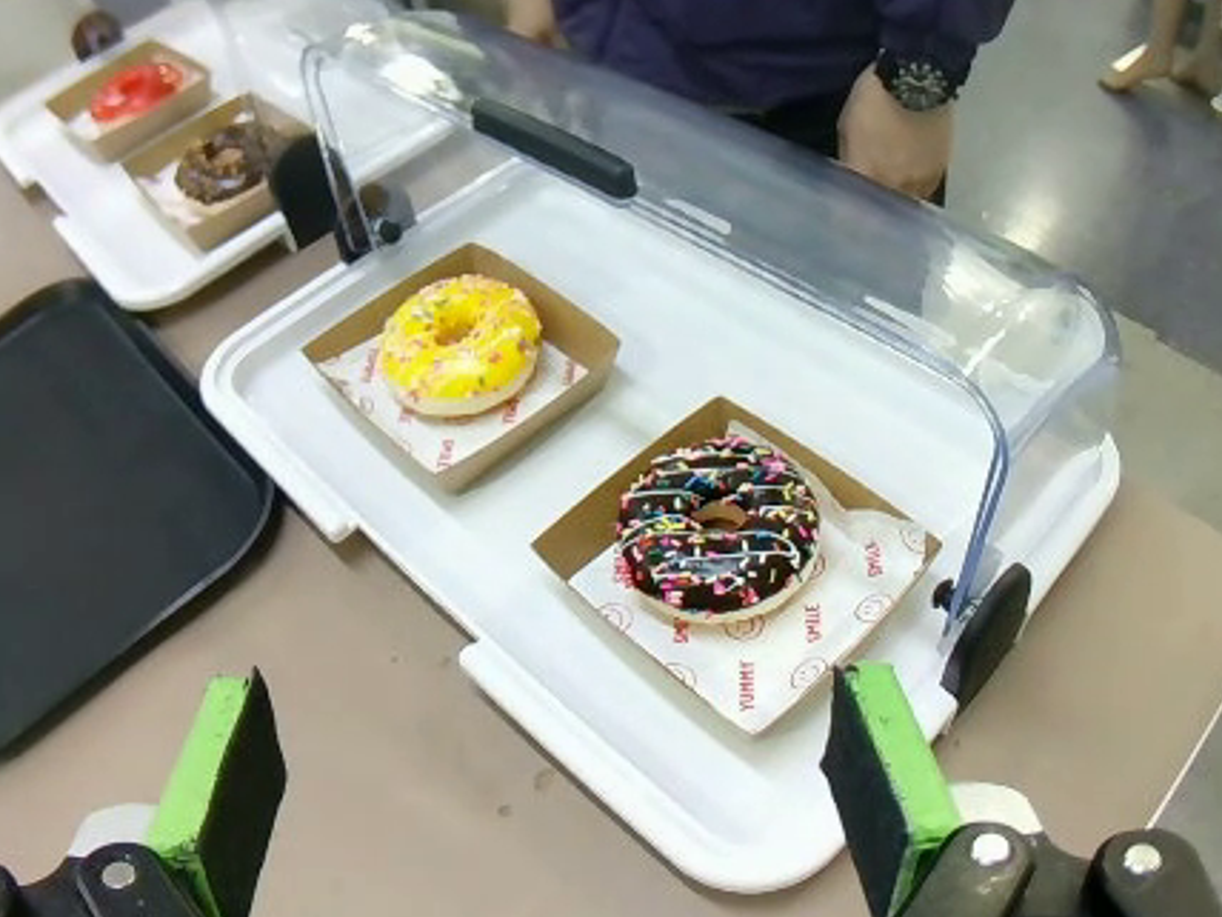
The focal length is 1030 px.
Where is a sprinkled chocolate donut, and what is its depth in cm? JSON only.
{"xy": [720, 518], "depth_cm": 46.1}
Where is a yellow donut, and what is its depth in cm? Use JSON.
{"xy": [461, 347], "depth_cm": 56.4}
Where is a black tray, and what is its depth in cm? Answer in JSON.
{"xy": [41, 501], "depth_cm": 56.2}
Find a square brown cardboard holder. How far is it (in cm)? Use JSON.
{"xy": [575, 332], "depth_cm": 58.2}
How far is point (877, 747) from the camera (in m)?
0.108
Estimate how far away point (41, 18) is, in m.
2.208
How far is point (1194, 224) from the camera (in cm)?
199.9
